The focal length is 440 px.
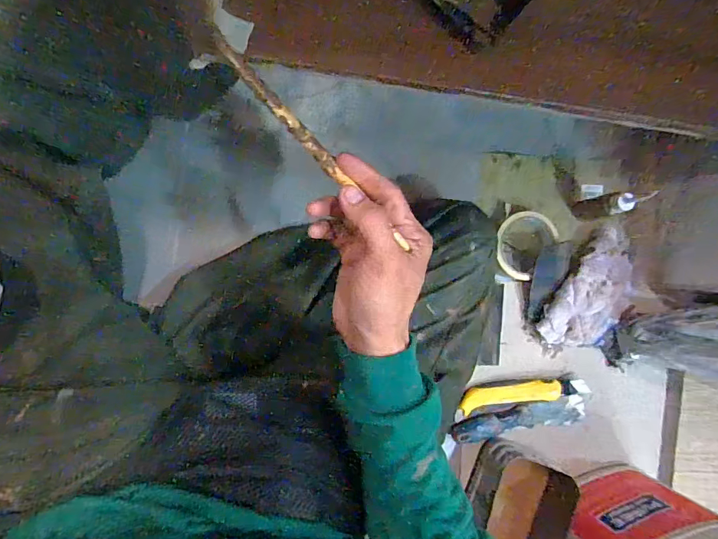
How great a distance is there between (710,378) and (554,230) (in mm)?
320

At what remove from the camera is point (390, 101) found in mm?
600

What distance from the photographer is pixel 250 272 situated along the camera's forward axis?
532mm

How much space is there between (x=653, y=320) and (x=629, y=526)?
0.880 feet

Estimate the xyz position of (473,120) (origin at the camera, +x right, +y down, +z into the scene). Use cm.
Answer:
(15.4, -20.2, 60.7)

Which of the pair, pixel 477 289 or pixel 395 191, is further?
pixel 477 289

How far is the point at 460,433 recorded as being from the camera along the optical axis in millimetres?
612

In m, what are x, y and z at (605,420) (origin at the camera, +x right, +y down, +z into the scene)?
(0.375, 0.232, 0.683)

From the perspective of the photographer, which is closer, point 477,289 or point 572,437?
point 477,289

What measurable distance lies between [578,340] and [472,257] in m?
0.269

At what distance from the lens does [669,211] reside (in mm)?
652

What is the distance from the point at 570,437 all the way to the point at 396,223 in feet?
1.701

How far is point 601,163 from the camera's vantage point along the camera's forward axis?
0.645 meters

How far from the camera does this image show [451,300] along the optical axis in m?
0.486

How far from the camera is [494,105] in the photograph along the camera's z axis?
0.598 metres

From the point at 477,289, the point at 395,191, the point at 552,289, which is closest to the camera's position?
the point at 395,191

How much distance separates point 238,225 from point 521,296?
40.9 cm

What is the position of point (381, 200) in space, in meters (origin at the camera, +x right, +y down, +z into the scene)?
(0.016, -0.049, 0.314)

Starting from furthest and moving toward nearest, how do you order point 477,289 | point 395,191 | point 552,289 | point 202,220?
point 552,289 → point 202,220 → point 477,289 → point 395,191

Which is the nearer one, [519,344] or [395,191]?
[395,191]

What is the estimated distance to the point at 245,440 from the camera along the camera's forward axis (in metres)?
0.389

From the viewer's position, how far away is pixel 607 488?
2.040 feet

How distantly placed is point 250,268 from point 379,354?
0.274 m
